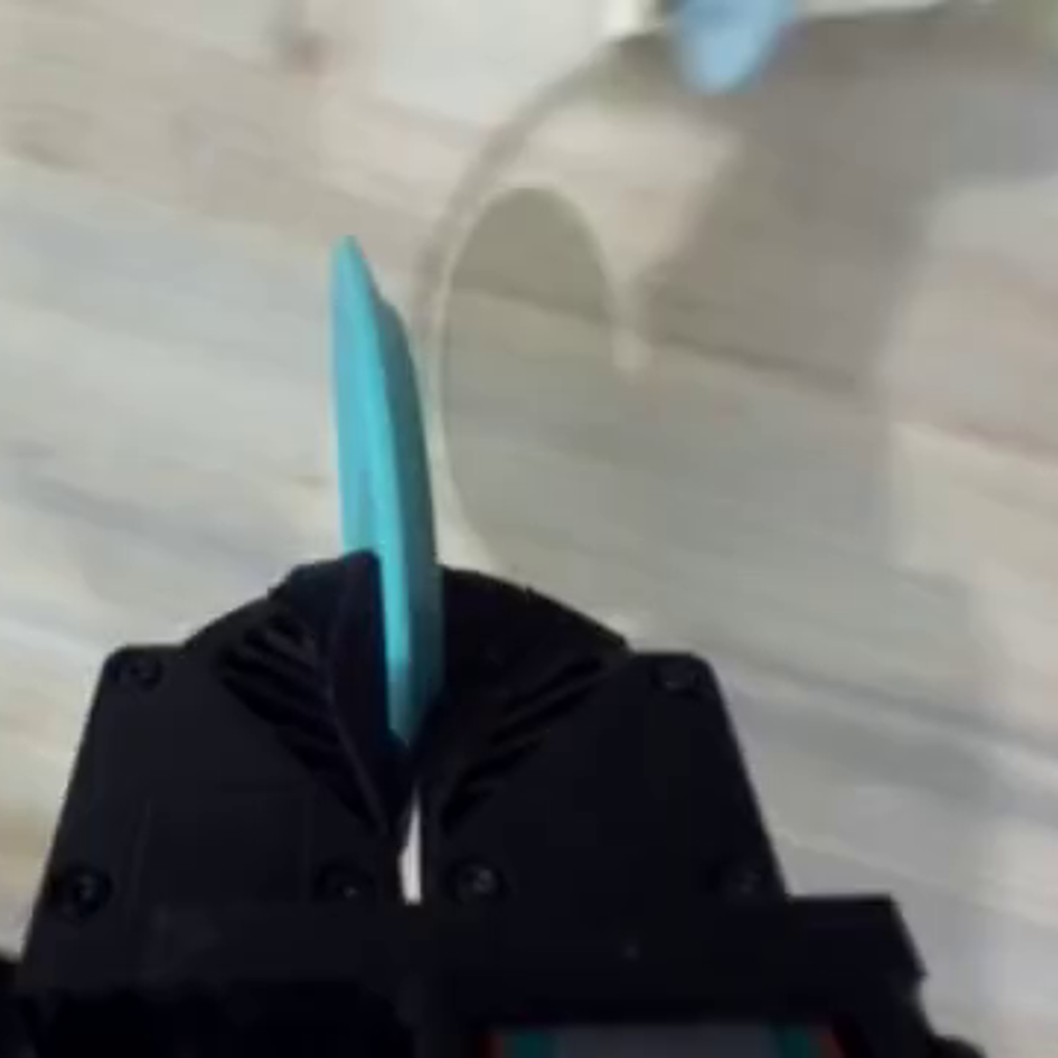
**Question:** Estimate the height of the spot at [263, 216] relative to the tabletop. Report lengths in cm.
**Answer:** ~0.0 cm

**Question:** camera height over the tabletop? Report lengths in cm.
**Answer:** ~32.7 cm

